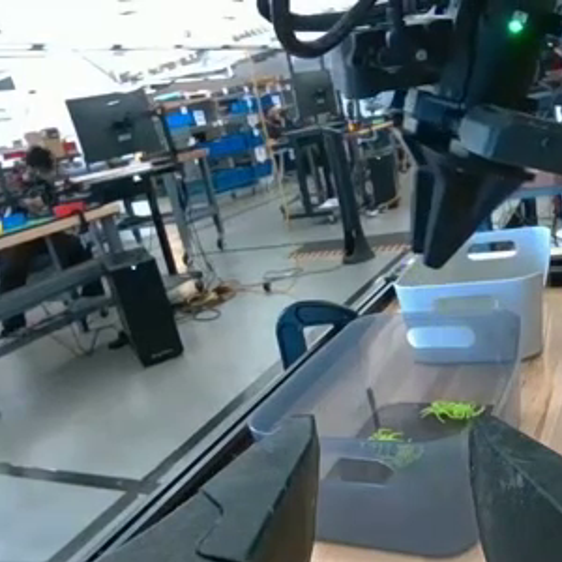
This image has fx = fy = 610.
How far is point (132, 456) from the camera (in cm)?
244.1
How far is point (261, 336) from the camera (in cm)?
354.4
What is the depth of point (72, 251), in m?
3.558
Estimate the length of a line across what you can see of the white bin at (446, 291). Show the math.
Actual size ≈ 14.4 cm
Edge pixels: (398, 281), (542, 293)
Size in the image = √((542 − 398)² + (293 − 281)²) = 144 px
